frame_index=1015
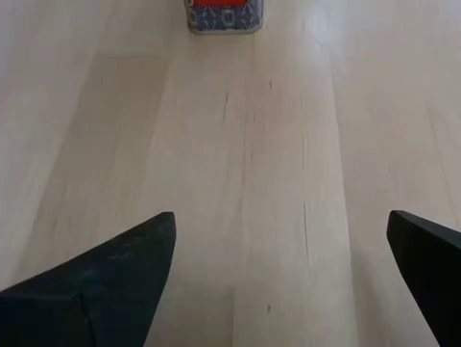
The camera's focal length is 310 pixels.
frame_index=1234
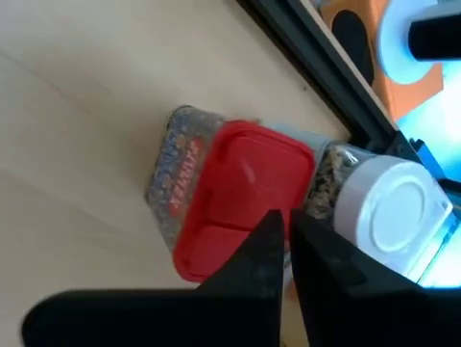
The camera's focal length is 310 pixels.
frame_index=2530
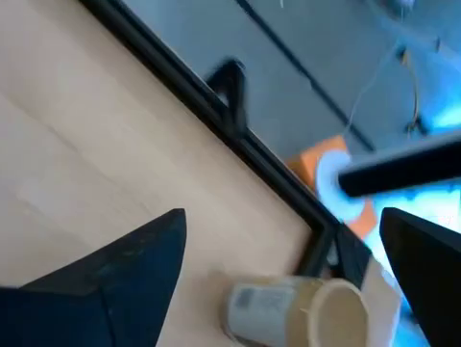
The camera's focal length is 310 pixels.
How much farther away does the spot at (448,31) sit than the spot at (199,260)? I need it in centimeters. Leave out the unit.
282.8
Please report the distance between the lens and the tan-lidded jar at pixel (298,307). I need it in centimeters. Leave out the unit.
20.1
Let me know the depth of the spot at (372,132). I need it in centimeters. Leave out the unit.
203.4
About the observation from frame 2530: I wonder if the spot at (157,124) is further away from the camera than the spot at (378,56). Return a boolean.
False
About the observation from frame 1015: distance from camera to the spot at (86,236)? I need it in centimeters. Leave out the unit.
14.5
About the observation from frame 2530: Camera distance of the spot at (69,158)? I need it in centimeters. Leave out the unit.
24.3
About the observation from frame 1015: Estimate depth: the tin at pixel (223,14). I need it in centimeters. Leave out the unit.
18.6
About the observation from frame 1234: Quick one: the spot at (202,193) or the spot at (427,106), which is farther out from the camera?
spot at (427,106)
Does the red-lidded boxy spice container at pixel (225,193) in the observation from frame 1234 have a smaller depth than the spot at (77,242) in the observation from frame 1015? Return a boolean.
True
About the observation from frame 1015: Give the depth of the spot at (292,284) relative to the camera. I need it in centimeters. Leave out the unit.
12.5
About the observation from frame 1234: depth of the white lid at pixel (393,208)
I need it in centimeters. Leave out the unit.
12.0
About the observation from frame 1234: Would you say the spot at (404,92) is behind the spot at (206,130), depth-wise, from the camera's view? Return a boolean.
True
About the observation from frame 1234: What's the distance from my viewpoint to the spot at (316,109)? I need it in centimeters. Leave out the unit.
22.1
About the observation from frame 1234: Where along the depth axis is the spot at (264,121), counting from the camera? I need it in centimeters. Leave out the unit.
20.5
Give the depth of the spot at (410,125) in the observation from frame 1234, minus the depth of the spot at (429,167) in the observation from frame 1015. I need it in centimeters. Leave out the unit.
151.5
